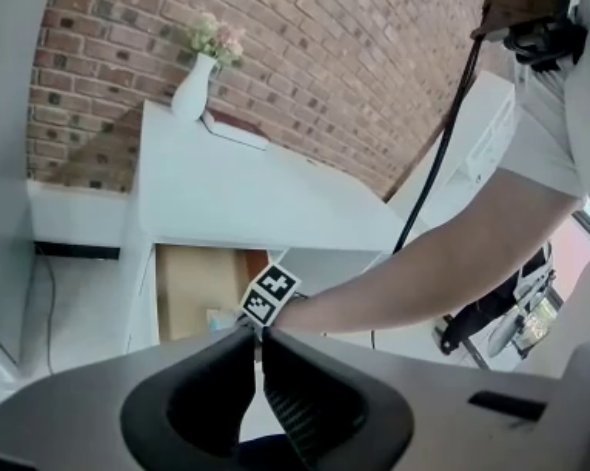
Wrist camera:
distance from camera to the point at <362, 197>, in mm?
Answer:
1195 millimetres.
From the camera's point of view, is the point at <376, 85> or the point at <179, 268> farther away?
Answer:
The point at <376, 85>.
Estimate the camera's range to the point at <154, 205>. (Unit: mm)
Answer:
309 millimetres.
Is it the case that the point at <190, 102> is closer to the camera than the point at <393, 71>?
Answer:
Yes.
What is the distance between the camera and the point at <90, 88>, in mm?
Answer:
481 millimetres.
